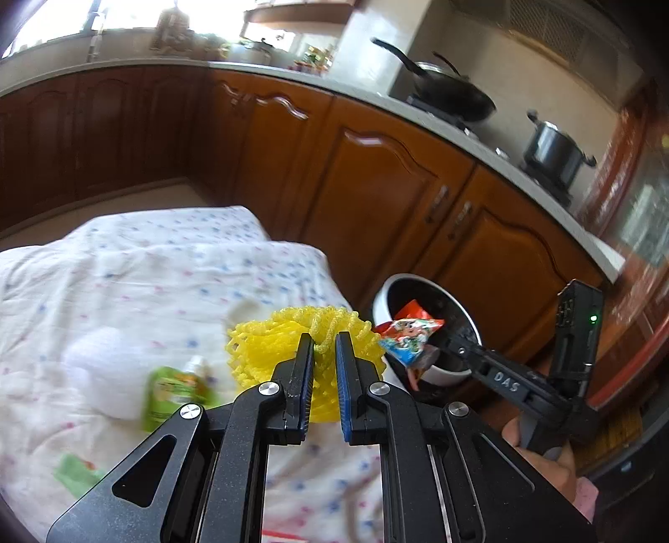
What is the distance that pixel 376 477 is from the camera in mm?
190

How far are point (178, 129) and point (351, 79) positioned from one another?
0.937 meters

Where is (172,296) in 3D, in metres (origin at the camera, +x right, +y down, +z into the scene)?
(-0.177, 0.026, 0.270)

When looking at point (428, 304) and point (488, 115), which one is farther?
point (488, 115)

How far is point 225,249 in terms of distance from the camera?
0.358 m

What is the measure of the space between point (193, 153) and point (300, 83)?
0.849 metres

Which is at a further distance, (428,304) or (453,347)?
(428,304)

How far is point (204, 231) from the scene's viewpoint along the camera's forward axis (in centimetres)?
46.4

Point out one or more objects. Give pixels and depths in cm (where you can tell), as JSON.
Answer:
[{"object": "white dotted cloth", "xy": [146, 272], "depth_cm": 27.5}, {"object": "green pouch", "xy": [171, 393], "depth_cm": 17.3}, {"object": "white foam net", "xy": [100, 368]}, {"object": "bin", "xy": [393, 287]}, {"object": "yellow foam fruit net", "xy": [267, 342]}, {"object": "wok", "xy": [452, 96], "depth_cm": 58.5}]

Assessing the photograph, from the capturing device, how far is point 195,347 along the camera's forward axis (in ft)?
0.781

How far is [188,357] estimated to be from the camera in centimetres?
22.6

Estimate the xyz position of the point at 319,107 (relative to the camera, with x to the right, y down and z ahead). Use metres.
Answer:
(-0.007, -0.514, 0.678)

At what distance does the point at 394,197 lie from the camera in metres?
0.647

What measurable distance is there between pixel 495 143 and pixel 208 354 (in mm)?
1193

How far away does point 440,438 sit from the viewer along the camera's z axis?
0.058 meters

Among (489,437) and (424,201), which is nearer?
(489,437)

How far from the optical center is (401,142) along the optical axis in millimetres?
578

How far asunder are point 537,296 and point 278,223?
35.16 inches
